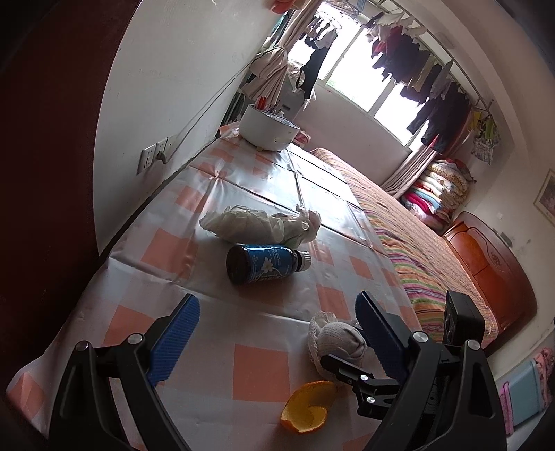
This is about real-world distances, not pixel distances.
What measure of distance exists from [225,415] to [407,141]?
3.44 metres

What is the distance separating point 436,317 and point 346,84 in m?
2.74

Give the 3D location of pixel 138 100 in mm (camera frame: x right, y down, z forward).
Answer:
(-332, -324, 351)

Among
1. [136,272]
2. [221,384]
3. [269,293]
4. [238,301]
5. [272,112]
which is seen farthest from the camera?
[272,112]

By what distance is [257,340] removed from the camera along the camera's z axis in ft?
0.63

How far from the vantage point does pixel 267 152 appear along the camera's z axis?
2.202 ft

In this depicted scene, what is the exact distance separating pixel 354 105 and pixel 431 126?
1037mm

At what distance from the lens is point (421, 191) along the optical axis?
2406 mm

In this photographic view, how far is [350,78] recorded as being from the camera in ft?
6.70

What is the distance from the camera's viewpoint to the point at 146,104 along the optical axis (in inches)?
15.66

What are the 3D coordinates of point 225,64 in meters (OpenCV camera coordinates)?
(-0.248, -0.817, 0.754)

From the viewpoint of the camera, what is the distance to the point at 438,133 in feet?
6.06

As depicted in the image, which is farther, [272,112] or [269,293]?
[272,112]

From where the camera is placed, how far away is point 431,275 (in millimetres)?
630

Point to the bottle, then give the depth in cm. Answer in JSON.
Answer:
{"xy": [264, 264], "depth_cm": 22.3}

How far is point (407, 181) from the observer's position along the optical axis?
8.403ft

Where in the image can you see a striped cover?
(416, 250)

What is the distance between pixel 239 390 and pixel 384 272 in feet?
1.41

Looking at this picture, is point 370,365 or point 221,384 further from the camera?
point 370,365
